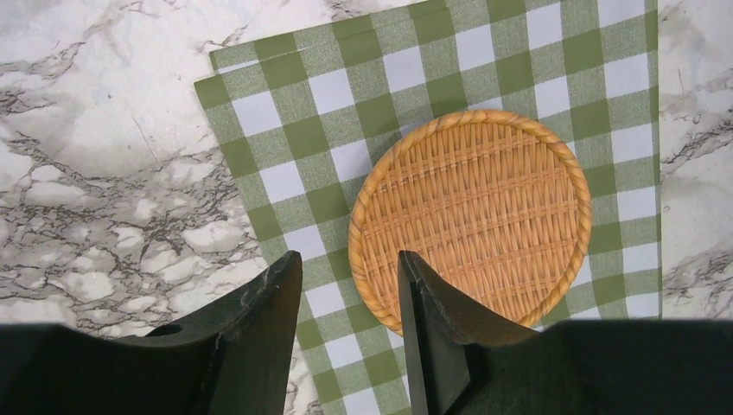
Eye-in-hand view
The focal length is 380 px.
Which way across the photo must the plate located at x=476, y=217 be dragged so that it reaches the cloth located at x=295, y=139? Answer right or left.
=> left
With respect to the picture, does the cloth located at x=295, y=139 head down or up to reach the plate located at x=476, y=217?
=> down
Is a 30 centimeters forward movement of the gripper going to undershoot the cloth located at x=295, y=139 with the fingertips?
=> no
